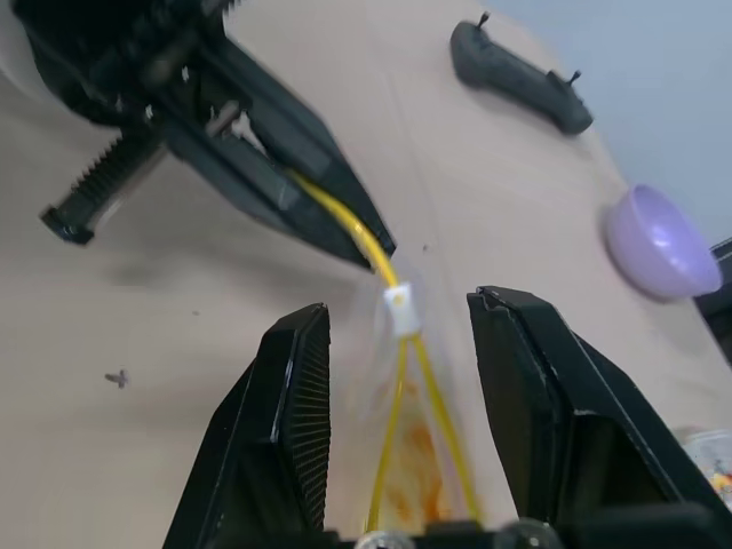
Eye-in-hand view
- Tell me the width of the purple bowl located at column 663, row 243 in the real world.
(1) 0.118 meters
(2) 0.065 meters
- 1
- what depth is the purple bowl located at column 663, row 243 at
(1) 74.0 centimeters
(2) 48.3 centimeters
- 2
